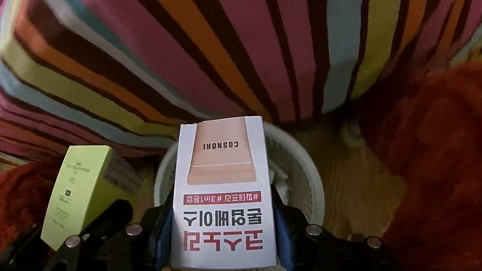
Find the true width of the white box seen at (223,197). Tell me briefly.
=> About 4.4 centimetres across.
